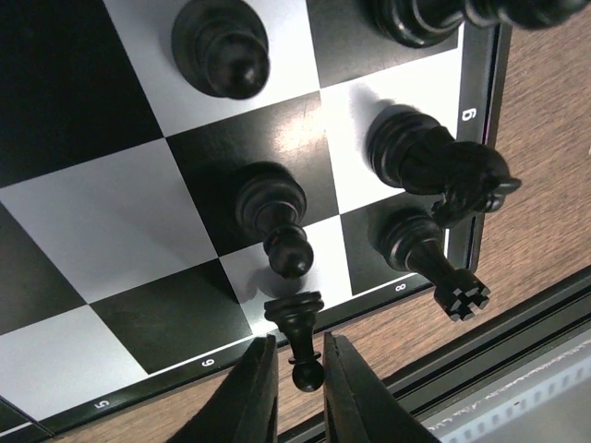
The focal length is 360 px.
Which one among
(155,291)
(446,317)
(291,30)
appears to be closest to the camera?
(291,30)

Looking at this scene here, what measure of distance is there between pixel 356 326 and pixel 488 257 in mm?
62

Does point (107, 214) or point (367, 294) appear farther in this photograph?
point (367, 294)

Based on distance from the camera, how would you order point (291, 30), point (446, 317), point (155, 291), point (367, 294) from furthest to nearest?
point (446, 317), point (367, 294), point (155, 291), point (291, 30)

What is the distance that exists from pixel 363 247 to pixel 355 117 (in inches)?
1.48

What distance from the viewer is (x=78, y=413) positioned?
0.10m

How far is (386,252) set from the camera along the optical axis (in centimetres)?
9.9

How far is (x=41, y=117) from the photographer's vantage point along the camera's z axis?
60 millimetres

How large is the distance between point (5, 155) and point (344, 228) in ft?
0.24

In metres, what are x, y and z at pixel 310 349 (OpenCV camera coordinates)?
(0.003, 0.031, 0.091)

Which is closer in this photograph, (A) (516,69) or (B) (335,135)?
(B) (335,135)

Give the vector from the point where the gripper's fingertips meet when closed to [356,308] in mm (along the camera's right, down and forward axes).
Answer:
(18, -8, 19)

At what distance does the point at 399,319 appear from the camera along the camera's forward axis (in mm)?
155

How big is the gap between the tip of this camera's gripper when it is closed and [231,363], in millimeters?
27

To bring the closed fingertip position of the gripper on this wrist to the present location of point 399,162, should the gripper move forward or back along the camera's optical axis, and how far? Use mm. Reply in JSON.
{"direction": "back", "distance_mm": 18}

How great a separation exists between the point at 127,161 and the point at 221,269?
0.111 feet

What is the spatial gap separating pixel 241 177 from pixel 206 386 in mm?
98

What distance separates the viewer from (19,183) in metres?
0.07

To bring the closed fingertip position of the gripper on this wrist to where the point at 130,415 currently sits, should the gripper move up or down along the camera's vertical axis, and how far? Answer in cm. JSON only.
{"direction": "down", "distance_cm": 3.7}

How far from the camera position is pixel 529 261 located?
16.1cm

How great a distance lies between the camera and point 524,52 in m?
0.10

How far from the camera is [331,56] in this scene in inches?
2.72

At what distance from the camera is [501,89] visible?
8.7 cm

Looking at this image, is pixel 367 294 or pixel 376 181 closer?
pixel 376 181

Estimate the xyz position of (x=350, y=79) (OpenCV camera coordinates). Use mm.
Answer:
(10, -29, 73)

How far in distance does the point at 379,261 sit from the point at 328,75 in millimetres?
56

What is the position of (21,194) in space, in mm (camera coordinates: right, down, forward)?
(-51, -6, 66)
